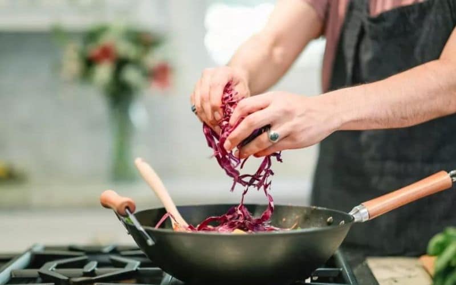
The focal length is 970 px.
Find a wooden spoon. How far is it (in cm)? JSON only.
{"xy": [160, 192], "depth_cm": 156.3}
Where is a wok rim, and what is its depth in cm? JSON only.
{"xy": [260, 232], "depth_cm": 129.4}
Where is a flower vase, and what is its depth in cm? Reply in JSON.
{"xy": [121, 137], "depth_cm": 285.9}
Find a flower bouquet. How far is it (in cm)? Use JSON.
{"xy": [117, 78], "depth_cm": 277.3}
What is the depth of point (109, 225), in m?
2.724
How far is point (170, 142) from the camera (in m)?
3.091
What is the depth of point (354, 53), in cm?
191.0
